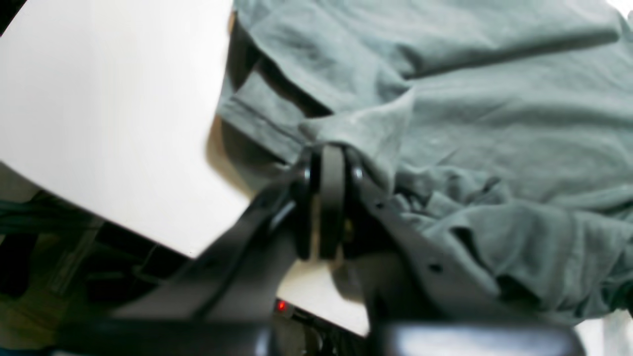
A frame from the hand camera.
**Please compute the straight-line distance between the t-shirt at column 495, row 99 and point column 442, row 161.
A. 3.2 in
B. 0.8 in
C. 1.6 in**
A. 3.2 in

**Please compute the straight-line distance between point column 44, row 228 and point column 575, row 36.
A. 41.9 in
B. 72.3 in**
A. 41.9 in

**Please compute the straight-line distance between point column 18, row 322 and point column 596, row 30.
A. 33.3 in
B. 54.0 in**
B. 54.0 in

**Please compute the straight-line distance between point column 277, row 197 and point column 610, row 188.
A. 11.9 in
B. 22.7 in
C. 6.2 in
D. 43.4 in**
A. 11.9 in

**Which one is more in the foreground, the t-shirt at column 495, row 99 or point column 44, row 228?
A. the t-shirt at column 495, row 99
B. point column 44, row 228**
A. the t-shirt at column 495, row 99

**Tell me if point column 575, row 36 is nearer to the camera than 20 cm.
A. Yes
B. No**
B. No

